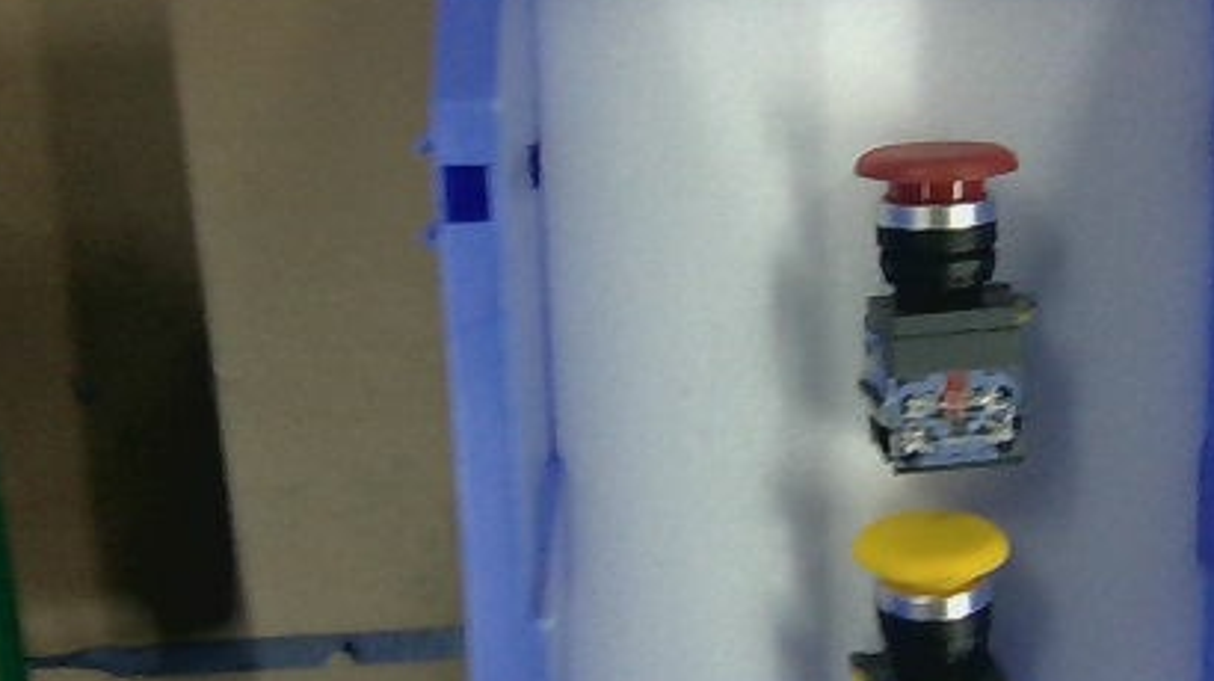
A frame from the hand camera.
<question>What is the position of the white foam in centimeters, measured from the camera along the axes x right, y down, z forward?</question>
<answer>1.4, -6.7, 34.5</answer>
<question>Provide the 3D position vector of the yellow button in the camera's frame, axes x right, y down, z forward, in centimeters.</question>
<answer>6.5, 5.5, 34.1</answer>
